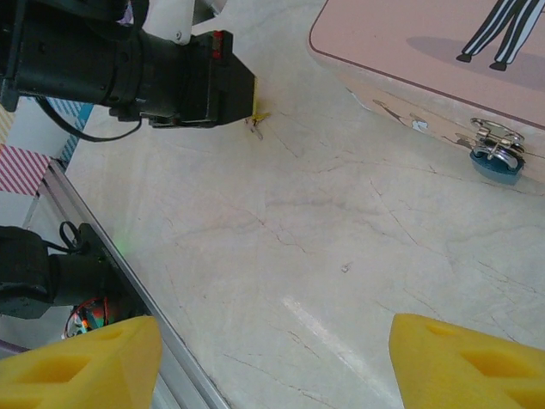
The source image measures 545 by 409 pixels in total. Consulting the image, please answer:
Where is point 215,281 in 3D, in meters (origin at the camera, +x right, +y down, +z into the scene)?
(-0.056, 0.076, 0.332)

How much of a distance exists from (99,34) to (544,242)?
281 mm

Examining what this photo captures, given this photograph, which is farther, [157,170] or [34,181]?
[34,181]

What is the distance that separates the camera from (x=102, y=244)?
46.0 cm

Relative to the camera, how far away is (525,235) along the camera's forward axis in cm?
19.7

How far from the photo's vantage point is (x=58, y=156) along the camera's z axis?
25.09 inches

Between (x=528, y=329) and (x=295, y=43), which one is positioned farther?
(x=295, y=43)

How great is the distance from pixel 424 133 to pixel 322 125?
0.276 ft

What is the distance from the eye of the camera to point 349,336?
0.247 m

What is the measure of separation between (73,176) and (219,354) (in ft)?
1.389

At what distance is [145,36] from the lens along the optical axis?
224mm

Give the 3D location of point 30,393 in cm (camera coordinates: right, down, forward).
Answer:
(-4.3, 3.3, 5.8)

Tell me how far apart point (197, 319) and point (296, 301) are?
4.68 inches

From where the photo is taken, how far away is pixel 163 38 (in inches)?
9.79

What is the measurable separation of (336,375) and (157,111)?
0.768 ft

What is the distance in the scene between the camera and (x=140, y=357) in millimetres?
82

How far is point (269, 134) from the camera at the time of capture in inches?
12.82

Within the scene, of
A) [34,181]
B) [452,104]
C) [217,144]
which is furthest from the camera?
[34,181]

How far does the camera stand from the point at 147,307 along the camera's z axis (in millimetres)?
386

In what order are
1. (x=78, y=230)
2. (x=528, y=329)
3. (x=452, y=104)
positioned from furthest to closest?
(x=78, y=230)
(x=528, y=329)
(x=452, y=104)

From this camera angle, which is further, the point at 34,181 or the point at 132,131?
the point at 34,181

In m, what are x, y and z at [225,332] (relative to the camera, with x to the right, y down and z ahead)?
(-0.044, 0.119, 0.314)

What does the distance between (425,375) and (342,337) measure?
18.7 centimetres
